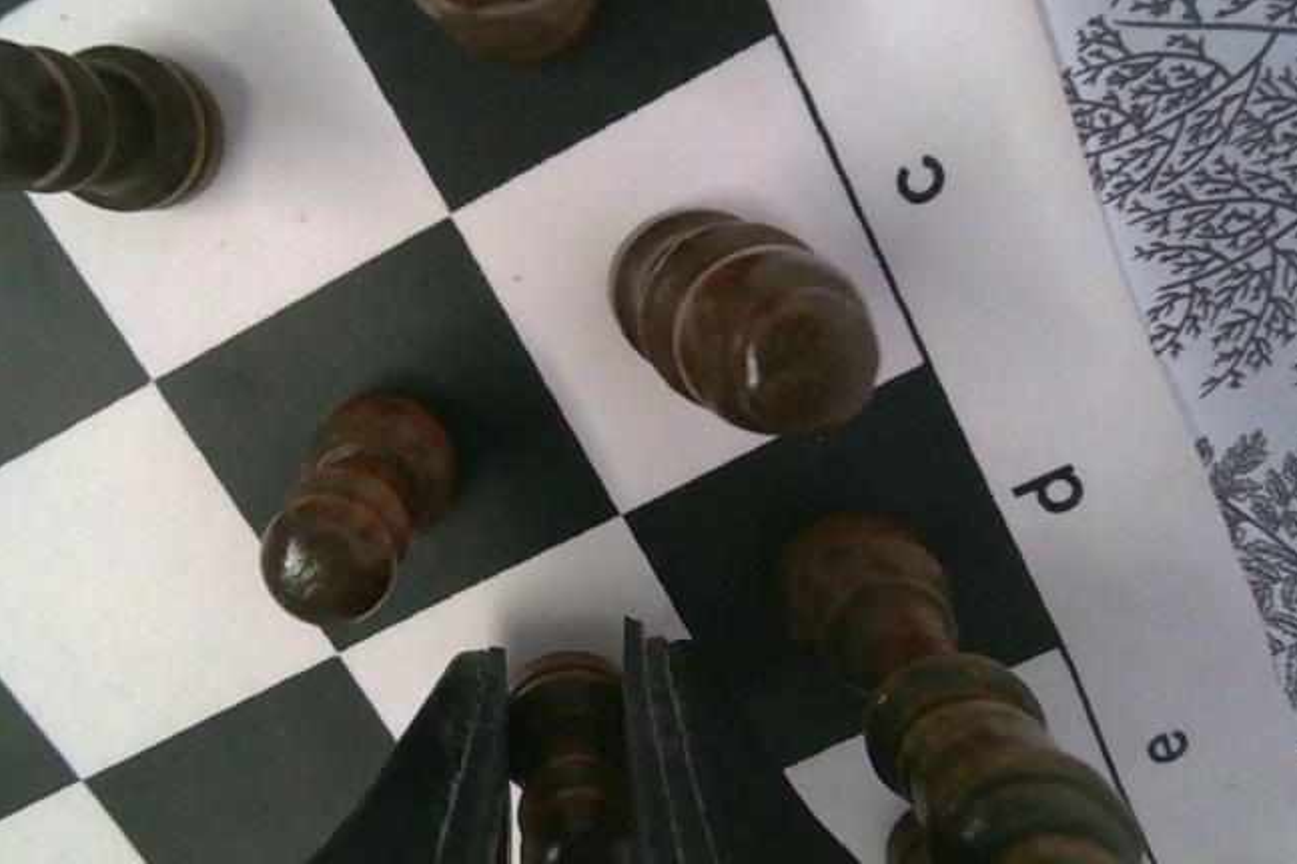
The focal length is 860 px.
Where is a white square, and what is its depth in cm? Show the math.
Location: (81, 558)
Endpoints: (21, 458), (198, 720)
Span in the image = sqrt((198 - 21)**2 + (720 - 458)**2) = 316 px
Real span ~ 3.6 cm
Depth = focal length * real span / span in the image = 860 * 3.6 / 316 = 9.8 cm
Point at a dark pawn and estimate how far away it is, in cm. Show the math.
Location: (93, 123)
Endpoints: (51, 191), (76, 55)
Span in the image = sqrt((76 - 51)**2 + (191 - 55)**2) = 138 px
Real span ~ 1.1 cm
Depth = focal length * real span / span in the image = 860 * 1.1 / 138 = 6.9 cm
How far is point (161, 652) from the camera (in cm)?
10.0
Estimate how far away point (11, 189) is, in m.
0.07
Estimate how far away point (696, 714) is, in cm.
7.2
